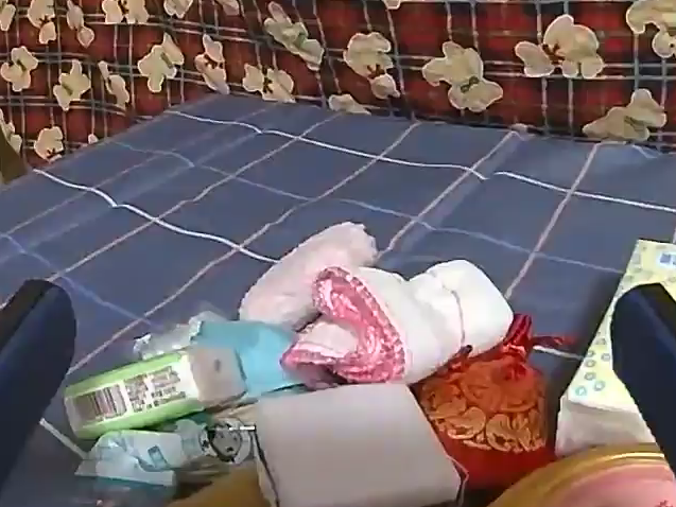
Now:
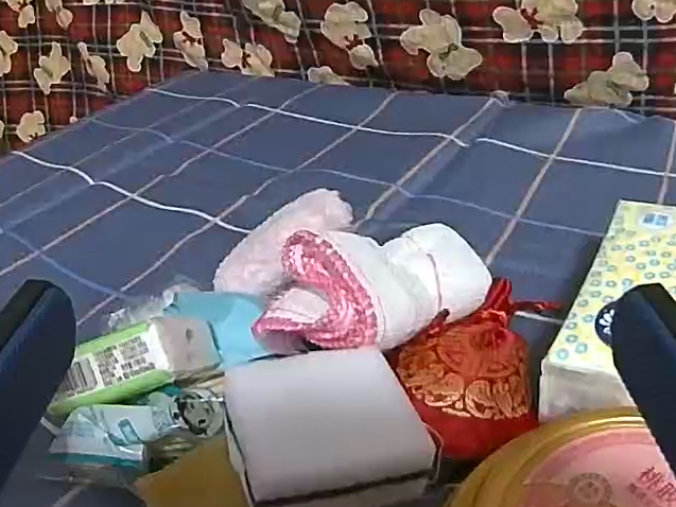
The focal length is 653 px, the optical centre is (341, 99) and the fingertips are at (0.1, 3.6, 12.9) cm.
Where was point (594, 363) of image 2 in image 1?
[612, 400]
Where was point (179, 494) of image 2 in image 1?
out of view
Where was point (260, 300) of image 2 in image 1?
[286, 331]
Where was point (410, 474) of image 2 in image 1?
[434, 505]
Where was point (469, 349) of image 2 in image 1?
[490, 383]
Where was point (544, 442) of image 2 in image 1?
[563, 476]
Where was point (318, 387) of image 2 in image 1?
[345, 418]
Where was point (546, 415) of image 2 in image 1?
[563, 449]
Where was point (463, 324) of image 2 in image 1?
[484, 358]
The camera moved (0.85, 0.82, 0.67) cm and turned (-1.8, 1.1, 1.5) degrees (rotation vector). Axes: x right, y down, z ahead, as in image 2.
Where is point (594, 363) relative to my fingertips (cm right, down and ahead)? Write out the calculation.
Same point in image 1: (612, 400)
Lens distortion: too large to triangulate
Depth by eye ~ 21.2 cm
Right of the camera ~ 9.3 cm
Down from the camera ~ 9.6 cm
From the fingertips = (right, down, depth) - fingertips = (9.3, 9.6, 21.2) - (0.1, 3.6, 12.9) = (9.2, 6.0, 8.3) cm
If I closed now, would that point be between the fingertips? no
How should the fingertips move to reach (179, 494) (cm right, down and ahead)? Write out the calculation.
Same point in image 1: out of view, so can't triangulate
Depth by eye ~ 18.6 cm
Right of the camera ~ -5.4 cm
Down from the camera ~ 13.3 cm
From the fingertips = (right, down, depth) - fingertips = (-5.4, 13.3, 18.6) - (0.1, 3.6, 12.9) = (-5.5, 9.7, 5.7) cm
If I closed now, would that point be between the fingertips? no
